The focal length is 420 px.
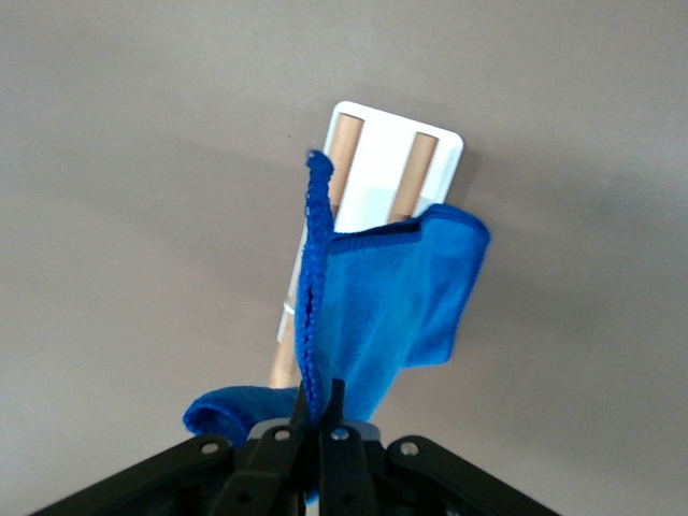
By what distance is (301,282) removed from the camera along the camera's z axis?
127 mm

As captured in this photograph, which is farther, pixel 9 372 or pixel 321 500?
pixel 9 372

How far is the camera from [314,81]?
0.341 m

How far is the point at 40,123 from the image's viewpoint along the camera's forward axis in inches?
15.60

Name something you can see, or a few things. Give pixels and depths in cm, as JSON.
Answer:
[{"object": "tray", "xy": [366, 205], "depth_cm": 36.0}]

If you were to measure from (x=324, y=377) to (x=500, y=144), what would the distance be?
266 millimetres

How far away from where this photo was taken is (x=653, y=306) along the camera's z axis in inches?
13.80

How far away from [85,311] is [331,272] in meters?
0.422

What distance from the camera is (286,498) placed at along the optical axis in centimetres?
9.6

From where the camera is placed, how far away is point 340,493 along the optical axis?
0.087 metres

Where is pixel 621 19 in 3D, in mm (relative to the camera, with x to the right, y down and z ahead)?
(194, -171, 292)

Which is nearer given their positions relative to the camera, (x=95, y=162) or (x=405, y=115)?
(x=405, y=115)

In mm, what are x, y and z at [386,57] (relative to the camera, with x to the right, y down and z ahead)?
(31, -161, 326)

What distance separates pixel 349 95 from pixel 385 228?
0.639ft

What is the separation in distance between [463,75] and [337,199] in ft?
0.553

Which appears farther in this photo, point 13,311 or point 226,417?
point 13,311

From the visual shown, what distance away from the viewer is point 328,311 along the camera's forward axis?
0.493 ft

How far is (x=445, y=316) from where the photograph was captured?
0.369 meters
